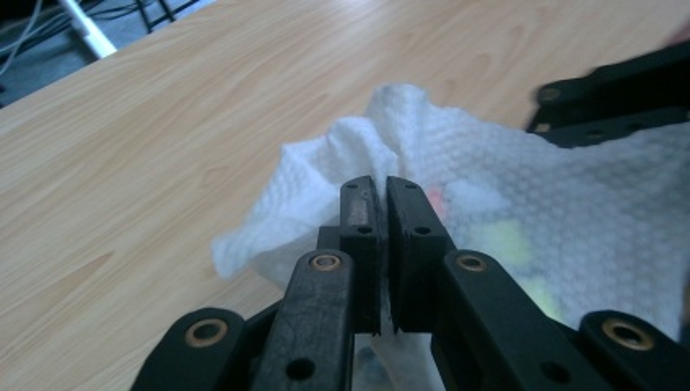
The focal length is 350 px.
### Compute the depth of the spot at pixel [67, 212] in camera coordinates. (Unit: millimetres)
228 millimeters or so.

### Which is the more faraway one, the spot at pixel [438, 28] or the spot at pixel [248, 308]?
The spot at pixel [438, 28] is further away.

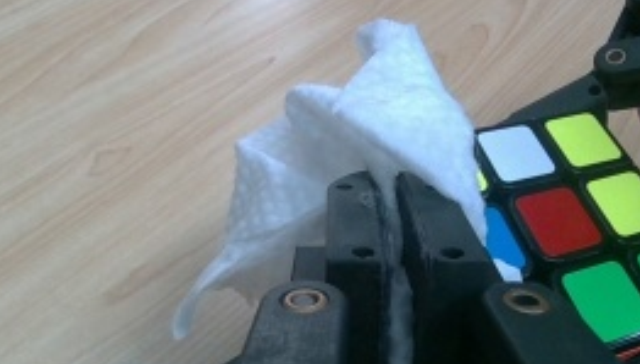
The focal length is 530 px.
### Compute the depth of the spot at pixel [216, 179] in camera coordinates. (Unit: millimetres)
236 millimeters or so.

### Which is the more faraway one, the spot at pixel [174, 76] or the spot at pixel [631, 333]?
The spot at pixel [174, 76] is further away.

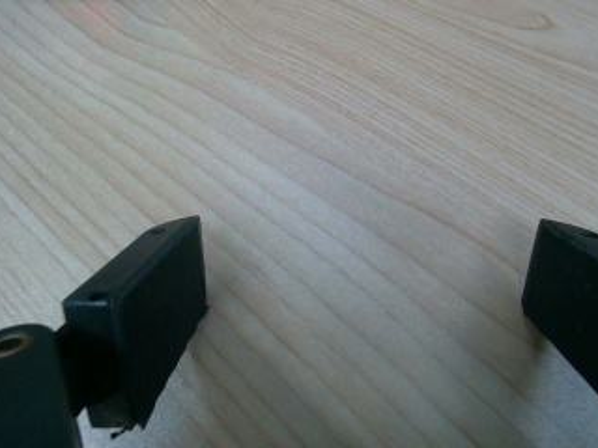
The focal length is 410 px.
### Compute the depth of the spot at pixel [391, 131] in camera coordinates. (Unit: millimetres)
124 millimeters or so.

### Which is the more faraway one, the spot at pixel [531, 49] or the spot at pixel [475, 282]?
The spot at pixel [531, 49] is further away.

